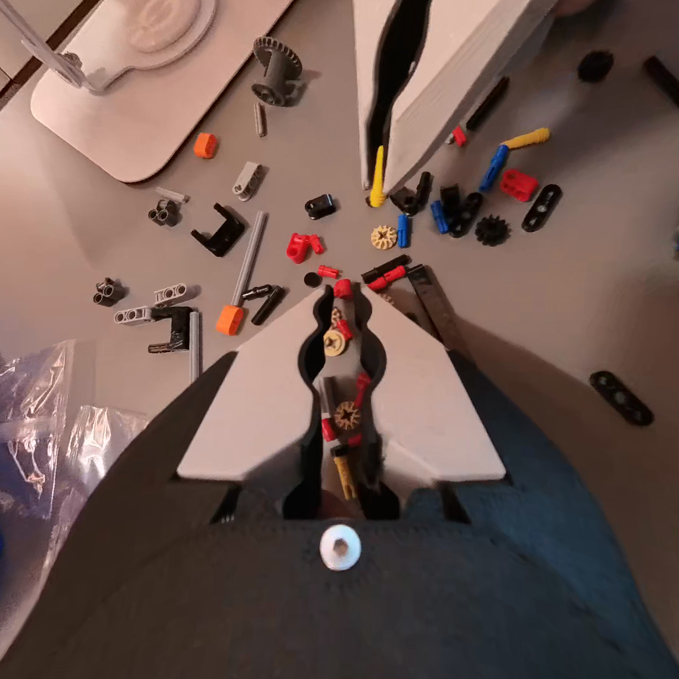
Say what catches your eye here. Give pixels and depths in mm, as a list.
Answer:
- yellow pin [378,173]: 111 mm
- red connector [343,289]: 156 mm

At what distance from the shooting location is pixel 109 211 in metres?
0.214

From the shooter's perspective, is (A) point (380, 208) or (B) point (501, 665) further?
(A) point (380, 208)

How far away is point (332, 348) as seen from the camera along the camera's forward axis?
0.516 ft

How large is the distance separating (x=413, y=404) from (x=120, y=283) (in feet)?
0.666

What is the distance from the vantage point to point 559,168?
14.7 centimetres

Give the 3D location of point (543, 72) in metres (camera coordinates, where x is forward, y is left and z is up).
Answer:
(0.156, -0.103, 0.135)

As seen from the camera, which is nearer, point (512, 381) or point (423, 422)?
point (423, 422)

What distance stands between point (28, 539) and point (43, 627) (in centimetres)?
20.0

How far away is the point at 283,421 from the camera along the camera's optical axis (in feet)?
0.246

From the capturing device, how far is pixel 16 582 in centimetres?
18.2

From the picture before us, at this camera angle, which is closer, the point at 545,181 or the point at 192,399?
the point at 192,399

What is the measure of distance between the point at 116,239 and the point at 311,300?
0.169m

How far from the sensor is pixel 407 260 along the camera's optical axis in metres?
0.155

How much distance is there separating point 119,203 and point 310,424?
0.226 meters

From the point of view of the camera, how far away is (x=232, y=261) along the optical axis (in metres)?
0.184

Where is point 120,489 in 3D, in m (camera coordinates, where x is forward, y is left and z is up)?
(0.063, 0.041, -0.028)

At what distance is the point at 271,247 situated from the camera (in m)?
0.179
